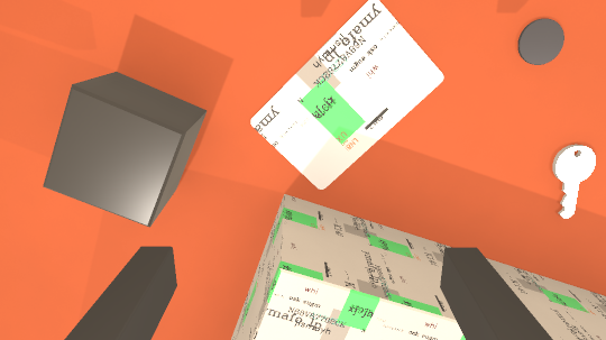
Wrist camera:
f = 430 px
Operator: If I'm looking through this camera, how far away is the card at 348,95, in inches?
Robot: 8.5 in
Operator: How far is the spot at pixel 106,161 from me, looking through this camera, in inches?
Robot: 6.9 in
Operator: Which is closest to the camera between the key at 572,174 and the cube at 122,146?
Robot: the cube
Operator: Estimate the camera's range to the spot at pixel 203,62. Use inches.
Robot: 8.2 in
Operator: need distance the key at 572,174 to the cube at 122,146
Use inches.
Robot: 8.8 in
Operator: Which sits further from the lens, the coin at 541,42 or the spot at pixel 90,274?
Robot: the spot at pixel 90,274
